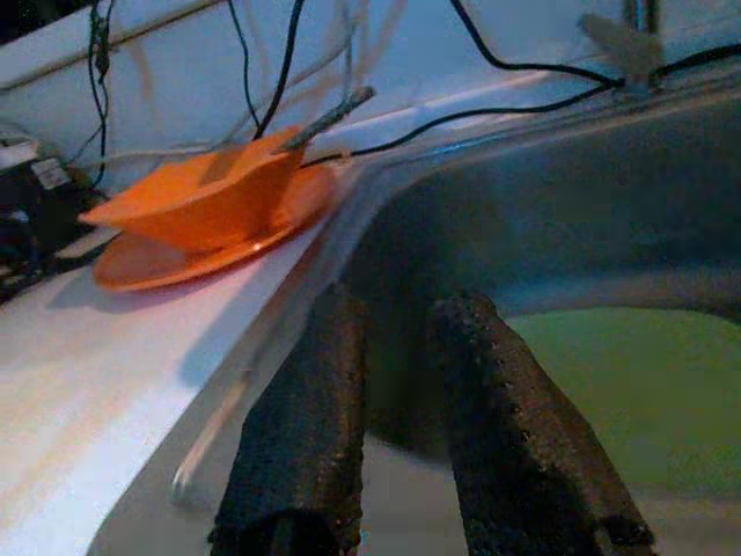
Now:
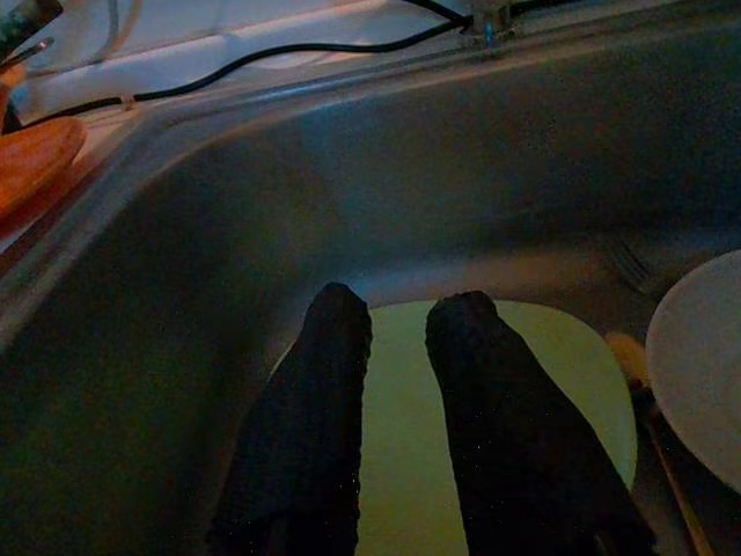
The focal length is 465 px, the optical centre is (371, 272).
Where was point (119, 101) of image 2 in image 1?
[341, 156]
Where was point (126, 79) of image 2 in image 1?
[347, 141]
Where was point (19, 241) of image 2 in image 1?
[319, 236]
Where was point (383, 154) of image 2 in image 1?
[548, 187]
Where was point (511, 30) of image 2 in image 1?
[659, 87]
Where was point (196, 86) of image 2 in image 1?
[397, 143]
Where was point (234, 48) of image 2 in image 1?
[425, 115]
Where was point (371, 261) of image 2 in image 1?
[533, 274]
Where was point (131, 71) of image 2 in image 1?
[350, 135]
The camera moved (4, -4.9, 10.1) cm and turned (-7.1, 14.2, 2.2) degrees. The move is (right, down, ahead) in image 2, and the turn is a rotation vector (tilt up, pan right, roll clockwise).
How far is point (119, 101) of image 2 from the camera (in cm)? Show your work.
Same point in image 1: (341, 156)
Lens distortion: small
Without the rotation = (341, 156) rotated by (7.1, -14.2, -2.2) degrees = (211, 88)
Shift in x = 211 - 119 = 92 px
Pixels from centre = 211 - 371 = -160 px
Depth = (focal length * move right - pixels from centre * move ahead) / shift = (465 * 4 - (-160) * 10.1) / 92 = (1860 - (-1616)) / 92 = 3476 / 92 = 37.8 cm
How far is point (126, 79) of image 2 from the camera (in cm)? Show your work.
Same point in image 1: (347, 141)
Lens distortion: small
Without the rotation = (347, 141) rotated by (7.1, -14.2, -2.2) degrees = (217, 71)
Shift in x = 217 - 126 = 91 px
Pixels from centre = 217 - 371 = -154 px
Depth = (focal length * move right - pixels from centre * move ahead) / shift = (465 * 4 - (-154) * 10.1) / 91 = (1860 - (-1555.4)) / 91 = 3415.4 / 91 = 37.5 cm
